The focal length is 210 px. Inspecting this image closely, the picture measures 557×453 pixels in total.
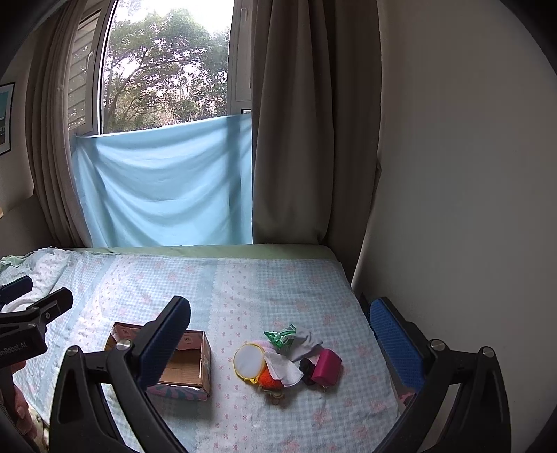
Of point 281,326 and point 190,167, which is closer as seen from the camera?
point 281,326

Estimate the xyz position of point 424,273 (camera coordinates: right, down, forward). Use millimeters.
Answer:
(489, 118, 589)

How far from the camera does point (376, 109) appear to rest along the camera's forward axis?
2.385 feet

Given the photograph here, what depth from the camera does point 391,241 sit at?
2.602 ft

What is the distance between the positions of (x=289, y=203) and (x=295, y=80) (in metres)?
0.547

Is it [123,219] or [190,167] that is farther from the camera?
[123,219]

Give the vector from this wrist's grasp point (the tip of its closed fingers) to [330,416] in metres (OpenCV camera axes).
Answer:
(0.132, 0.419, 0.262)

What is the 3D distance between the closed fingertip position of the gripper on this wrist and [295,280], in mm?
732

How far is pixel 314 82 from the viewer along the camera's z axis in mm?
671

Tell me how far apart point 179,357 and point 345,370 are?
1.631 ft

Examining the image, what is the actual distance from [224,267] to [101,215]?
1057mm

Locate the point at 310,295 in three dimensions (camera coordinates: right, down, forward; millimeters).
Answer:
(118, 215, 782)

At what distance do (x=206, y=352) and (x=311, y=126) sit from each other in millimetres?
865

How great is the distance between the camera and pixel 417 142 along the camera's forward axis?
57.3 centimetres

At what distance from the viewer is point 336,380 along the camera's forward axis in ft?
1.604

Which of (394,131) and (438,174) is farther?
(394,131)

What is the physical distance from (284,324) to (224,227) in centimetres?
77.3

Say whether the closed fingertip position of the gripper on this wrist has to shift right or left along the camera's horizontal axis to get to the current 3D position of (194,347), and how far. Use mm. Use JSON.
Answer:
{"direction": "left", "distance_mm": 258}

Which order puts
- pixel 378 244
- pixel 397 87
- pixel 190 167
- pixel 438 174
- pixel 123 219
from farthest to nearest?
pixel 123 219
pixel 190 167
pixel 378 244
pixel 397 87
pixel 438 174

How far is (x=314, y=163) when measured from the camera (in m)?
0.847

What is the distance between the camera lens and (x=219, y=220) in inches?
48.49

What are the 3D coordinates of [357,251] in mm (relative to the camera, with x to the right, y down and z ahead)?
(411, 70, 1067)

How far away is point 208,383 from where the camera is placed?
447 mm

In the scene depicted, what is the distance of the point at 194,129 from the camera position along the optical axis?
0.950 m

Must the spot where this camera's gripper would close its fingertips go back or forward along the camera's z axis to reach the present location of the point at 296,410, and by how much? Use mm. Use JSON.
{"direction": "forward", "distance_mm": 286}

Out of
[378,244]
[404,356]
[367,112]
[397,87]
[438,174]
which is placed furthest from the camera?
[378,244]

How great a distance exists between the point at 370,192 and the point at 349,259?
379 mm
